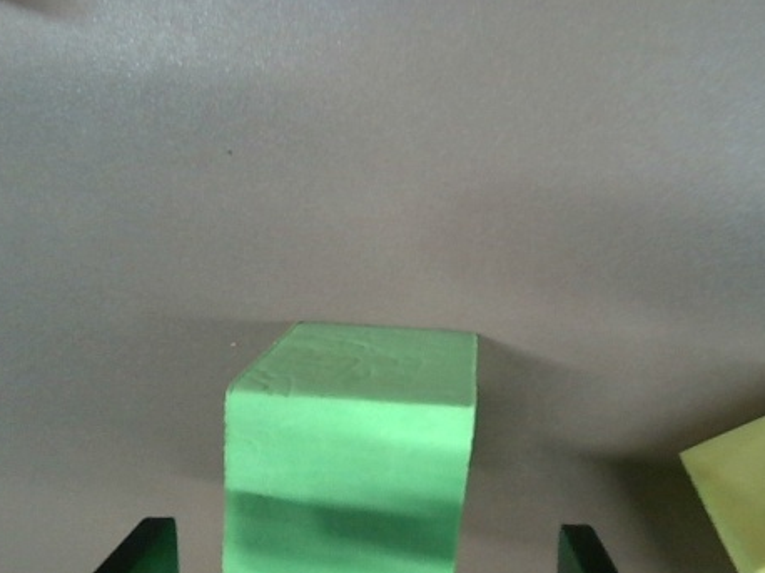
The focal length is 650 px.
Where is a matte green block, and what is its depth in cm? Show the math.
Pixel: (349, 471)
Opposite edges: (225, 459), (466, 479)
Size in pixels = √((466 - 225)² + (479 - 459)²) = 242 px
Real size ≈ 5.8 cm
Distance = focal length · real size / size in pixels = 650 · 5.8 / 242 = 15.6 cm
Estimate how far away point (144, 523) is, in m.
0.143
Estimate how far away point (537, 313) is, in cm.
19.9
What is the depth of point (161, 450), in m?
0.227
